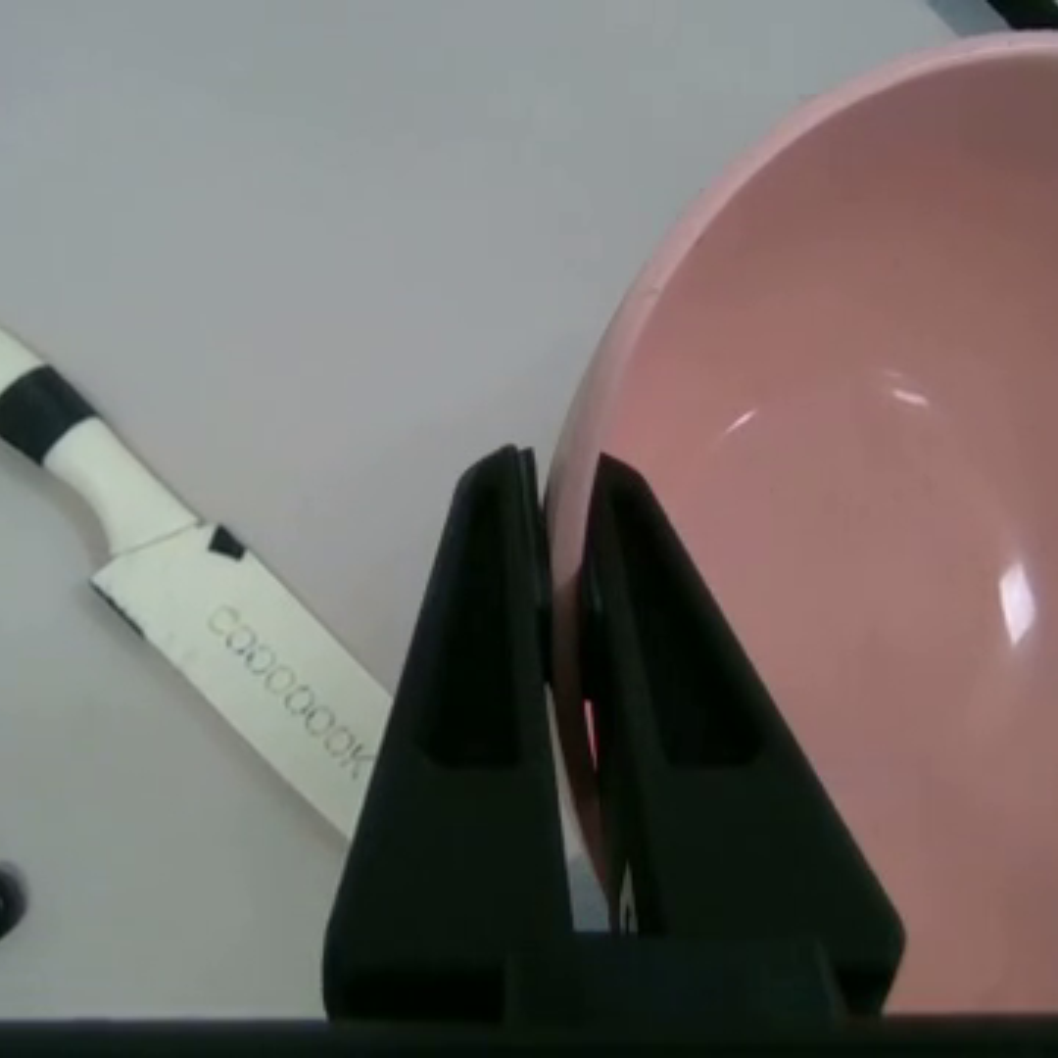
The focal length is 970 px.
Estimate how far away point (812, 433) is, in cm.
15.4
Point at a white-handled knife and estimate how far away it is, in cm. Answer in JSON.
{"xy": [183, 583], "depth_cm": 31.3}
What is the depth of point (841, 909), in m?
0.064
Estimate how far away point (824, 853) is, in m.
0.068
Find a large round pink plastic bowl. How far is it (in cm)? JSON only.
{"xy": [1006, 386], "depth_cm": 15.4}
